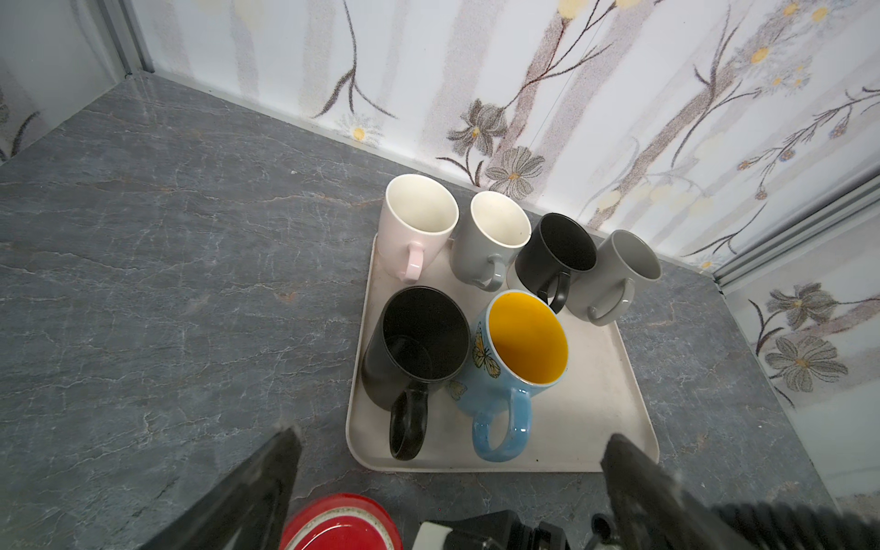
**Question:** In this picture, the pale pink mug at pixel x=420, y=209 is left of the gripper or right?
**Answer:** Left, judging by the image.

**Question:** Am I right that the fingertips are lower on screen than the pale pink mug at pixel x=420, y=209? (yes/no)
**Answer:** Yes.

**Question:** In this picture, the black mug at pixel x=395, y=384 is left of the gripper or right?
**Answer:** Left, judging by the image.

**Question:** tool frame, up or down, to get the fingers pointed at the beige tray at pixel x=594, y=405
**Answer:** It's down in the gripper's frame.

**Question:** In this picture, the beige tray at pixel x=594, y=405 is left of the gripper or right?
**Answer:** Right, judging by the image.

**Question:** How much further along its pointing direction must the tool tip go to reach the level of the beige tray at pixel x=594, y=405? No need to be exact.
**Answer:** Approximately 0.21 m.

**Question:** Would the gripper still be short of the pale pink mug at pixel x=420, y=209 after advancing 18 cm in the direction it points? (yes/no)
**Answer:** Yes

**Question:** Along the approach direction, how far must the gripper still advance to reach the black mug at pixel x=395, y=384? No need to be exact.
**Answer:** 0.12 m or so.

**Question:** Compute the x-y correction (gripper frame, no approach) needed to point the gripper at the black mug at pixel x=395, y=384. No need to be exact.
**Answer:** You'd move 0.04 m left and 0.10 m down.

